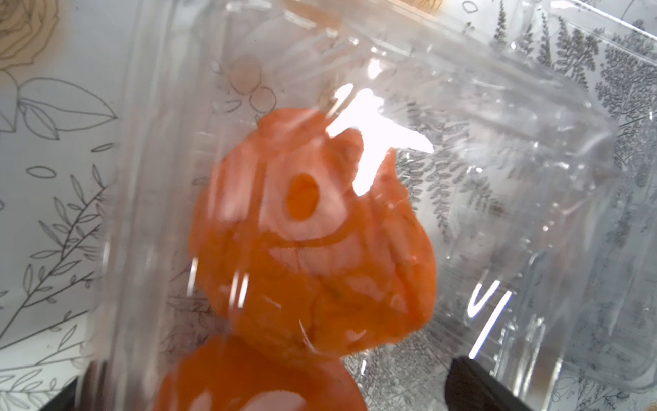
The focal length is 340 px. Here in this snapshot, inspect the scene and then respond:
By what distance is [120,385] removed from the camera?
11.2cm

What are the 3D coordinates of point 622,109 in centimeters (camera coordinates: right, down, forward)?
(17.5, -5.6, 23.3)

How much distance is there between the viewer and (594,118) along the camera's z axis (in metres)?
0.221

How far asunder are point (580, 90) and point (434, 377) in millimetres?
169

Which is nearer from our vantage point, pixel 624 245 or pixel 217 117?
pixel 217 117

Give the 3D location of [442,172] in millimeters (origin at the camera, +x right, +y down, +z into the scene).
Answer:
(52, -15, 171)

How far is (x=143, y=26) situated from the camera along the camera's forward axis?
0.095 m

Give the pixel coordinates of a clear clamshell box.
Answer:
[337,53]

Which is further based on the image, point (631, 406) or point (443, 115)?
point (631, 406)

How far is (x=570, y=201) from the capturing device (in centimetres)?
22.7

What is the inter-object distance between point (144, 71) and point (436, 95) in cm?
12.2

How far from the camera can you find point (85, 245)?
10.0cm

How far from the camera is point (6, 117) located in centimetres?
8.3

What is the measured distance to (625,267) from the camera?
0.275 metres

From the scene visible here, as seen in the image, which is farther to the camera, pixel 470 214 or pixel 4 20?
pixel 470 214

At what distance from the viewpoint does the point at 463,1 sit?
15.6 centimetres

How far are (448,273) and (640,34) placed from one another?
18.2cm

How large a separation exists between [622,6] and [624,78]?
39 millimetres
